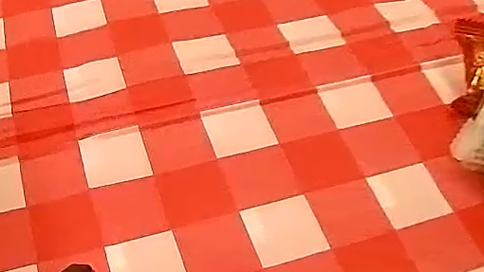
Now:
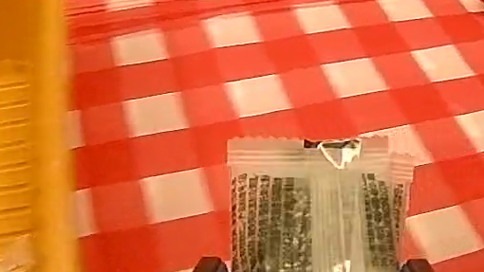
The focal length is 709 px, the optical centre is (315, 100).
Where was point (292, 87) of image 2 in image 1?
[194, 252]
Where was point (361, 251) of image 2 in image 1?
out of view
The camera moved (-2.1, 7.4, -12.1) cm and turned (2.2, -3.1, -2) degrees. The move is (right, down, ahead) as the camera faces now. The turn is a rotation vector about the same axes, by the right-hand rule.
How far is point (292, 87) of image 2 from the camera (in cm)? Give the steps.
Match in image 1: (194, 252)
Lens distortion: small
Without the rotation = (194, 252) rotated by (-2.2, 3.1, 2) degrees = (227, 276)
Disparity in y = 276 − 87 = 189 px
Pixels from centre = 276 − 100 = 176 px
Depth = (focal length × move down − pixels from centre × move ahead) ÷ disparity = (709 × 7.4 − 176 × (-12.1)) ÷ 189 = (5246.6 − (-2129.6)) ÷ 189 = 7376.2 ÷ 189 = 39.0 cm
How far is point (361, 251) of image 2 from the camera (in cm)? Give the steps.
Match in image 1: out of view, so can't triangulate
Depth by eye ≈ 15.4 cm
